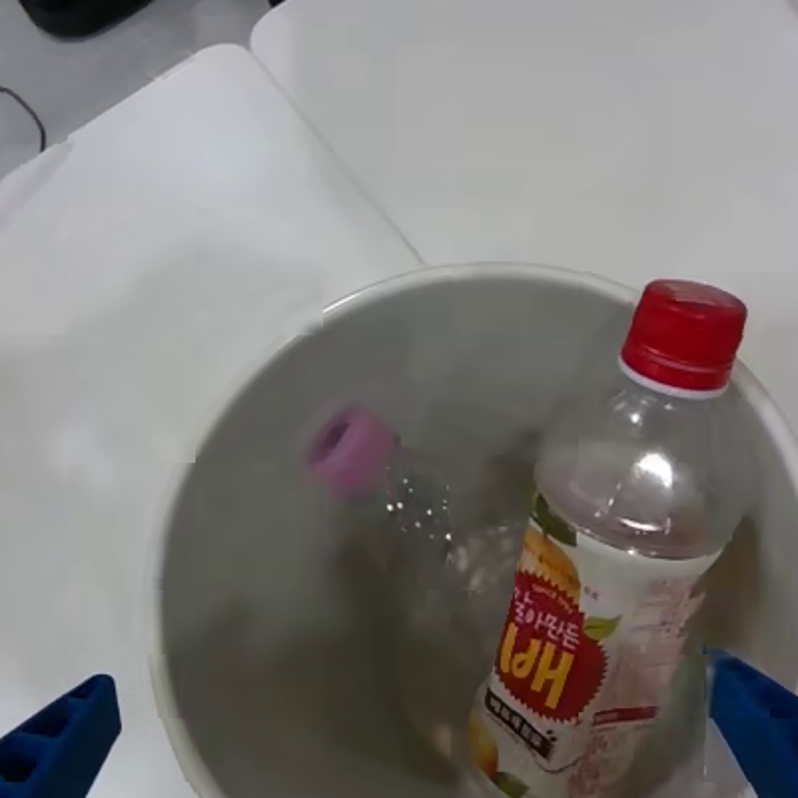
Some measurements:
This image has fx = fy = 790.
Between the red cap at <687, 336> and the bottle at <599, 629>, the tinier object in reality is the red cap.
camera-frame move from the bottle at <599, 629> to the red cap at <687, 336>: 2 cm to the right, 9 cm up and 3 cm back
